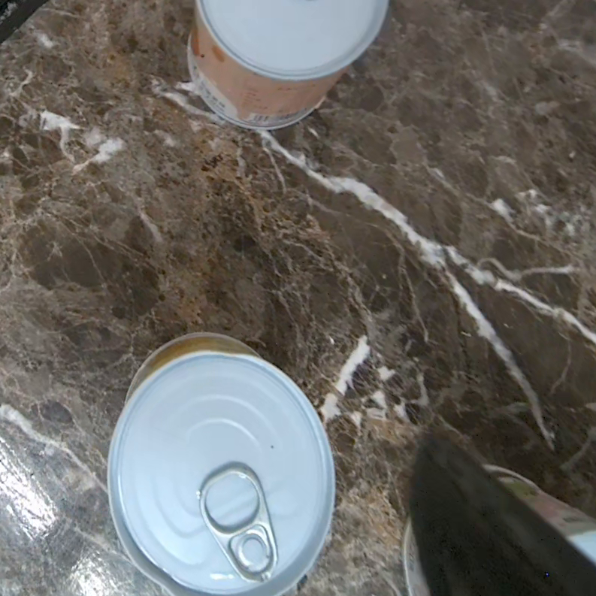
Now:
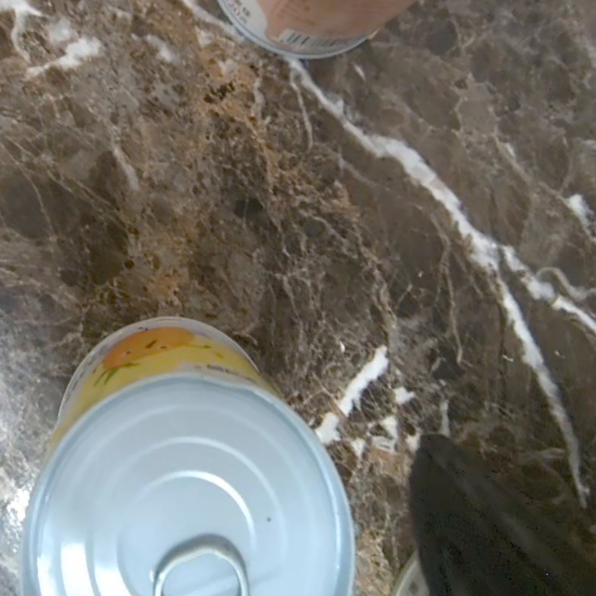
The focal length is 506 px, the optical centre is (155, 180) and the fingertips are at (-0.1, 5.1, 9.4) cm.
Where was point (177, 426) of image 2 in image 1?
[201, 389]
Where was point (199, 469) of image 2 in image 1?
[220, 417]
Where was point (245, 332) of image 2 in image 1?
[255, 338]
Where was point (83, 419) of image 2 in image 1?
[136, 395]
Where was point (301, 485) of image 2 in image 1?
[291, 420]
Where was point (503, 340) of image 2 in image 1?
[460, 319]
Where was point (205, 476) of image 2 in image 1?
[225, 421]
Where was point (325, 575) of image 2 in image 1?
[317, 484]
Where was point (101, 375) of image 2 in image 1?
[147, 374]
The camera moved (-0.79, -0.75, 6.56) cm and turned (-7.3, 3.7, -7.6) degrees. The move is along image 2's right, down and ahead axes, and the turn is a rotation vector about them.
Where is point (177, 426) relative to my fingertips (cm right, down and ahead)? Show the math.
Same point in image 1: (201, 389)
Lens distortion: small
Without the rotation = (201, 389) rotated by (7.3, -3.7, 7.6) degrees = (144, 319)
Shift in y = 319 - 426 = -107 px
Pixels from centre = 319 - 180 = 139 px
Depth = (focal length · move down - pixels from centre · move ahead) / shift = (506 · (-0.75) - 139 · 6.56) / (-107) = (-379.5 - 911.84) / (-107) = -1291.34 / (-107) = 12.1 cm
Right of the camera ≈ 0.5 cm
Down from the camera ≈ 5.5 cm
Offset = (right, down, depth) - fingertips = (0.5, 5.5, 12.1) - (-0.1, 5.1, 9.4) = (0.6, 0.4, 2.7) cm
Between the fingers? no
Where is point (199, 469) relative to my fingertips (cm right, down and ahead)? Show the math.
Same point in image 1: (220, 417)
Lens distortion: small
Without the rotation = (220, 417) rotated by (7.3, -3.7, 7.6) degrees = (159, 346)
Shift in y = 346 - 469 = -123 px
Pixels from centre = 346 - 180 = 166 px
Depth = (focal length · move down - pixels from centre · move ahead) / shift = (506 · (-0.75) - 166 · 6.56) / (-123) = (-379.5 - 1088.96) / (-123) = -1468.46 / (-123) = 11.9 cm
Right of the camera ≈ 1.0 cm
Down from the camera ≈ 6.3 cm
Offset = (right, down, depth) - fingertips = (1.0, 6.3, 11.9) - (-0.1, 5.1, 9.4) = (1.1, 1.2, 2.5) cm
Between the fingers? no
